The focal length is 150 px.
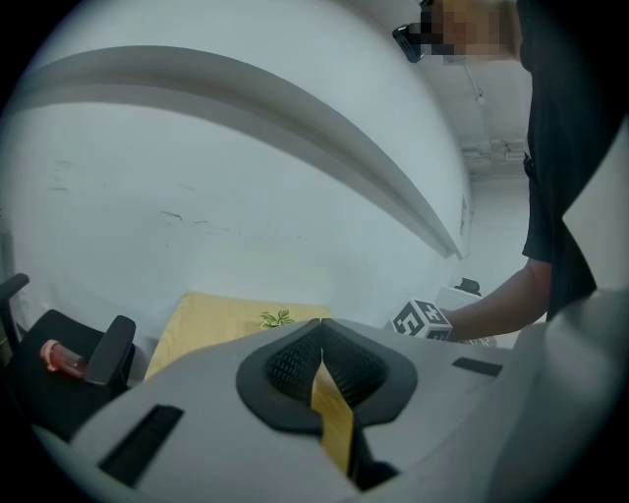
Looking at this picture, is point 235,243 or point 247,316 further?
point 235,243

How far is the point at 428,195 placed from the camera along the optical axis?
829 mm

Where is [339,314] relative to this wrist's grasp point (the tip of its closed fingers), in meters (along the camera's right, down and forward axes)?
(0.126, 0.339, 0.729)

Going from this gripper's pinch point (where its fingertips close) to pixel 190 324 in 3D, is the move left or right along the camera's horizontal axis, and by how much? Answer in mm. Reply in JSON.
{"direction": "left", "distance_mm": 325}

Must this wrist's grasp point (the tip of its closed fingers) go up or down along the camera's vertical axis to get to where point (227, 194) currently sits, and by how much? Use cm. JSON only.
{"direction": "up", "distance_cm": 24.0}

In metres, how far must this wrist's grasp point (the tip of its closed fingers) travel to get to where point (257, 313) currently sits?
0.46

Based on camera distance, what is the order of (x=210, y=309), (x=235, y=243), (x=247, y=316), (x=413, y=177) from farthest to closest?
(x=413, y=177), (x=235, y=243), (x=247, y=316), (x=210, y=309)

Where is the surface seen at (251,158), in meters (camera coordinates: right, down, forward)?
(-0.231, -0.319, 0.448)

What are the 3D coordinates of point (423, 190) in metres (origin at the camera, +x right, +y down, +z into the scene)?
(0.659, -0.370, 0.773)

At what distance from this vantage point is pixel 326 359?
9.5 cm

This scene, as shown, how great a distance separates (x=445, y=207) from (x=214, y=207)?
1.61m

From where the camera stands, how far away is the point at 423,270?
1387mm

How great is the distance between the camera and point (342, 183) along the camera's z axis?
26.04 inches

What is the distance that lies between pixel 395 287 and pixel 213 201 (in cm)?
130.1

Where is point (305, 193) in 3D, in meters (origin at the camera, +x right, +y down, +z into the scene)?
(-0.048, -0.230, 0.580)

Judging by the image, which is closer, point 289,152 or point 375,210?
point 289,152

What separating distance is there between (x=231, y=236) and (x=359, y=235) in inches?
24.03

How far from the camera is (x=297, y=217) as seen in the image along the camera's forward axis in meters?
0.59

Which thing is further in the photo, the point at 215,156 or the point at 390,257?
the point at 390,257

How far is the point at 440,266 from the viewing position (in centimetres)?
174.3

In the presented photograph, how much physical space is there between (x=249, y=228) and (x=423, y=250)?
4.916 feet

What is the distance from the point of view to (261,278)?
0.56 meters

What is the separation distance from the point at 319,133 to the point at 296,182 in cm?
25.4

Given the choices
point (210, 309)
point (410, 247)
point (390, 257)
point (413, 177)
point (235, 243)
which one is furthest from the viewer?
point (410, 247)

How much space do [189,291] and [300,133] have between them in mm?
739

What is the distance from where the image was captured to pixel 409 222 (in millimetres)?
1040

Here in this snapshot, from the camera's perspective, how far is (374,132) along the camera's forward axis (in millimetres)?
503
